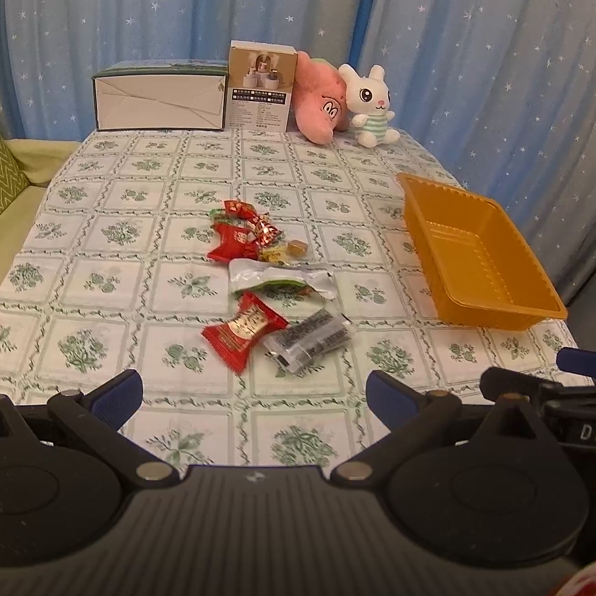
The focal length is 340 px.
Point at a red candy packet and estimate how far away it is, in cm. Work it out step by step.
Pixel: (234, 338)
Edge pixels: (218, 354), (266, 305)
Span in pixels = √((266 − 218)² + (354 − 305)²) = 69 px
Actual span ≈ 6.5 cm
Distance = focal length × actual span ÷ span in pixels = 340 × 6.5 ÷ 69 = 32.0 cm
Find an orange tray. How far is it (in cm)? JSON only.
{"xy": [483, 274], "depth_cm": 44.6}
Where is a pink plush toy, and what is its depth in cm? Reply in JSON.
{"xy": [318, 94], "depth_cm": 64.3}
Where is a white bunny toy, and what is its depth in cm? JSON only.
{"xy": [366, 94], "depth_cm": 60.9}
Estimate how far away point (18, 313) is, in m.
0.311
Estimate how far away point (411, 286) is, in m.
0.405
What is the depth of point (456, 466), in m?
0.054
